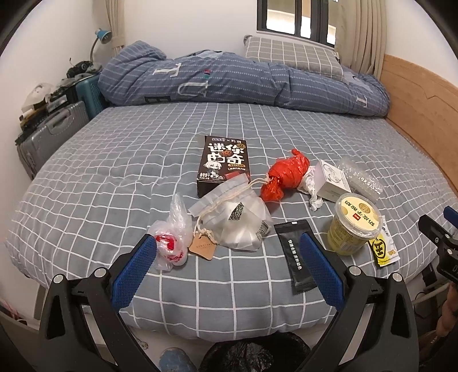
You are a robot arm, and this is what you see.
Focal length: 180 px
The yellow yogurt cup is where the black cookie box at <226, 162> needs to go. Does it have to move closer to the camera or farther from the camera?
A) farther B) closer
B
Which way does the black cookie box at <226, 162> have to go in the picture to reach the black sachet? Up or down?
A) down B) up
A
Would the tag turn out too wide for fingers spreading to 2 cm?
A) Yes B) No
A
